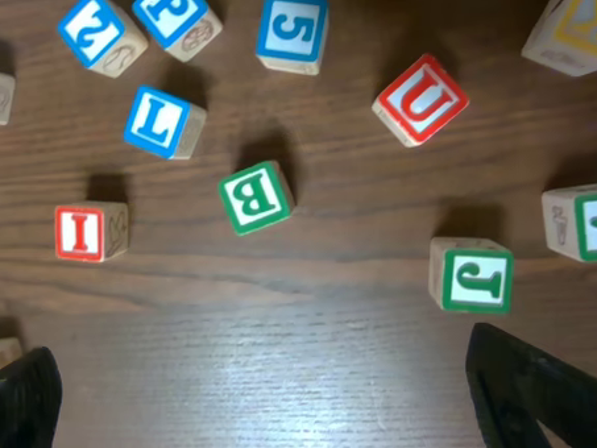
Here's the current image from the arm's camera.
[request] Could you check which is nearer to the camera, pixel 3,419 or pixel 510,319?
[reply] pixel 3,419
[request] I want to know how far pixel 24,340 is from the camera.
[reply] ~10.6 inches
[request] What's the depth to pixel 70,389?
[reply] ~10.7 inches
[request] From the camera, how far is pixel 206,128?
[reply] ~9.4 inches
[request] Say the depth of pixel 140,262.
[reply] ~10.0 inches
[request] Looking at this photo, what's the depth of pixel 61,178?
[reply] ~9.9 inches
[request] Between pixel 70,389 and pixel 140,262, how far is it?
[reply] ~4.1 inches
